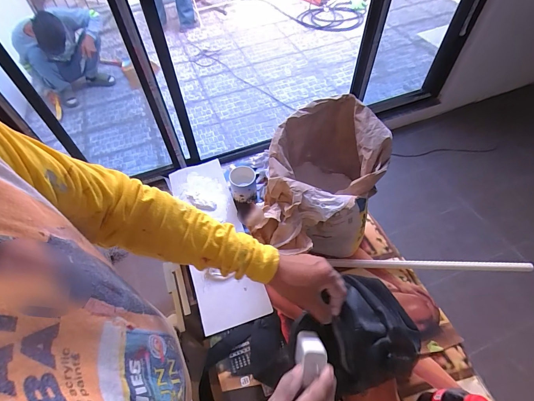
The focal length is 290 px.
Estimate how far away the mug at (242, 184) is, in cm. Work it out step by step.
Edge pixels: (242, 165), (242, 203)
True size ≈ 11.7 cm
Size in pixels = 203 − 165 = 38 px
Distance from the camera = focal length × true size / size in pixels = 290 × 11.7 / 38 = 89.3 cm
